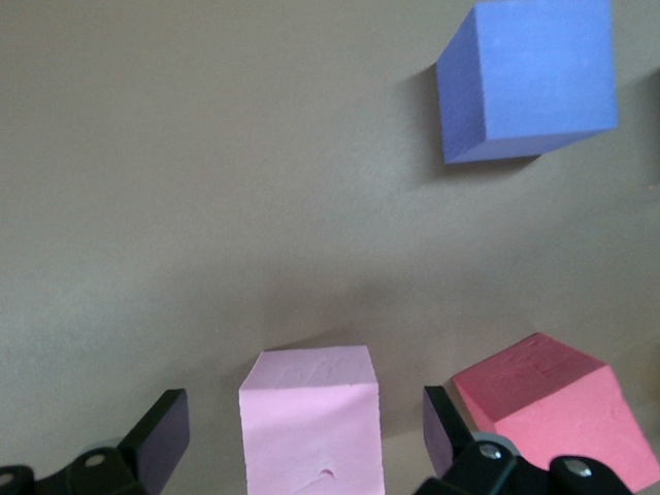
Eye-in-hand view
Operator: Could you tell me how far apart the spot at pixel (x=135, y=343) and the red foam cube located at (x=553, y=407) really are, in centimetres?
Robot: 22.4
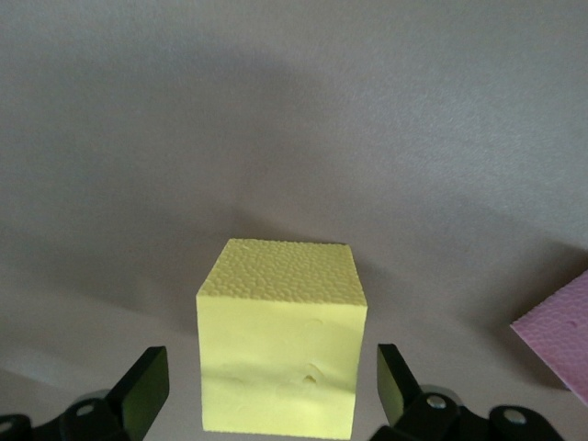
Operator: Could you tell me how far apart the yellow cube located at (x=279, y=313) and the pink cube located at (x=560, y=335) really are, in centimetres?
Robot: 14.0
